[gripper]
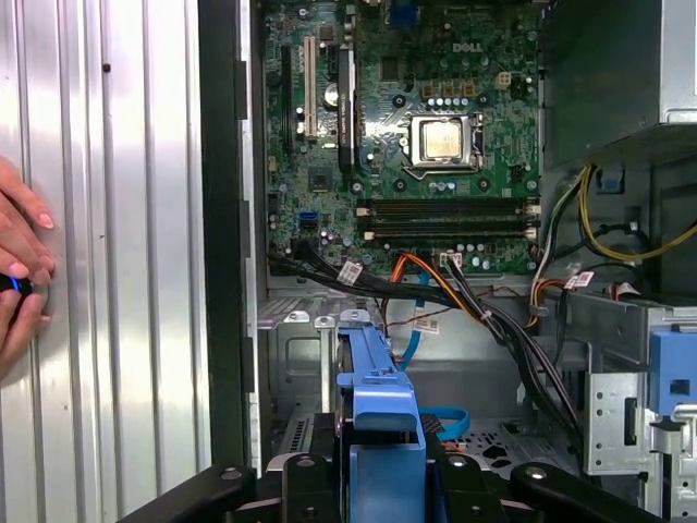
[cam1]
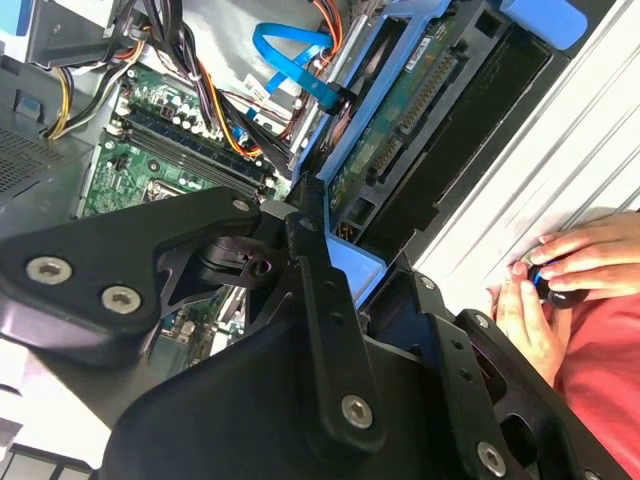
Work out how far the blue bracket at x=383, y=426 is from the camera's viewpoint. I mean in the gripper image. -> About 12.0 cm.
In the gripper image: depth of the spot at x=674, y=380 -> Looks like 24.2 cm.
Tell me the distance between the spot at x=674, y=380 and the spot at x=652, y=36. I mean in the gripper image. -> Estimated: 20.2 cm.
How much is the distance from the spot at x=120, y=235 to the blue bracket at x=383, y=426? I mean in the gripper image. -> Around 38.2 cm, point to point.
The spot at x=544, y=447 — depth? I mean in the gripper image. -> Depth: 37.4 cm.
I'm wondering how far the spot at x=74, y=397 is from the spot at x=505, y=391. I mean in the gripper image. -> Just about 42.3 cm.
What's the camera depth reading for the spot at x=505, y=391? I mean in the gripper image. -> It's about 41.9 cm away.
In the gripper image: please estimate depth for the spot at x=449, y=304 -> The depth is 35.0 cm.
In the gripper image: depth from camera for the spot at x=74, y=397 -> 42.1 cm.
